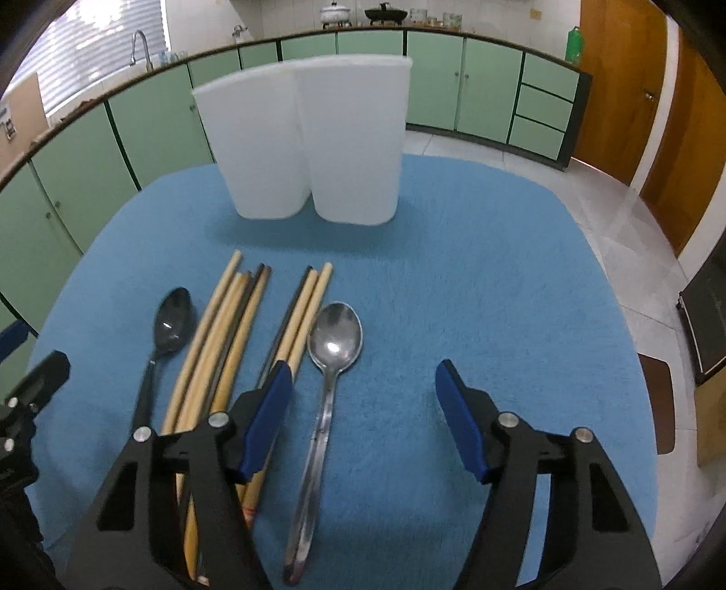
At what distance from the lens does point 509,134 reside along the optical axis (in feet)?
4.56

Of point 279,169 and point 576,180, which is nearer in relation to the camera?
point 279,169

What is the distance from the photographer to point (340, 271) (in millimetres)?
178

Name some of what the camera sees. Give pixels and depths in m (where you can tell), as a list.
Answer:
- black spoon (170, 322): 0.127 m
- white two-compartment holder (309, 136): 0.156 m
- brown stool (658, 395)
- blue mat (477, 295): 0.164 m
- tiled floor (626, 254)
- silver spoon (329, 363): 0.126 m

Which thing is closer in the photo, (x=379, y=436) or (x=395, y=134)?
(x=379, y=436)

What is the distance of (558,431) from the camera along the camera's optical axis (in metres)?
0.11

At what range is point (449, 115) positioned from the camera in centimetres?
146.3

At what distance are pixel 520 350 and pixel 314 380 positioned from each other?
11.5 centimetres

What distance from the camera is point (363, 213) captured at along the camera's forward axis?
0.661 feet

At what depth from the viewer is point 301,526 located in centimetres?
8.5

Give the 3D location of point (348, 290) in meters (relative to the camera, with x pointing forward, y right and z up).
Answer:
(0.169, -0.010, 0.005)

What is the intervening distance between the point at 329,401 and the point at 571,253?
224mm

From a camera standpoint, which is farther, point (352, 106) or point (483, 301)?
point (483, 301)

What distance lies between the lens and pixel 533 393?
12.4 centimetres

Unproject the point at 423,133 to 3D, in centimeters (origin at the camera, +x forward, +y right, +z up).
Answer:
(161.5, 39.5, 110.8)

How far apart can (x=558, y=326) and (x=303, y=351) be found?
157 mm

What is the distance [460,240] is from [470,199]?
6.4cm

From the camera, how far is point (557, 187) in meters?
1.24
